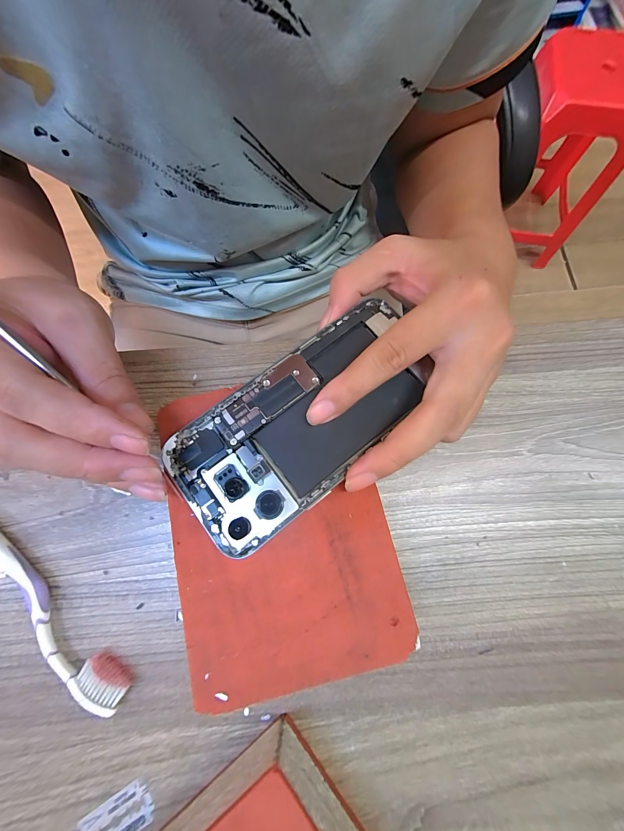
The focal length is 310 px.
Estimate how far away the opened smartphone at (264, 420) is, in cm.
17.8
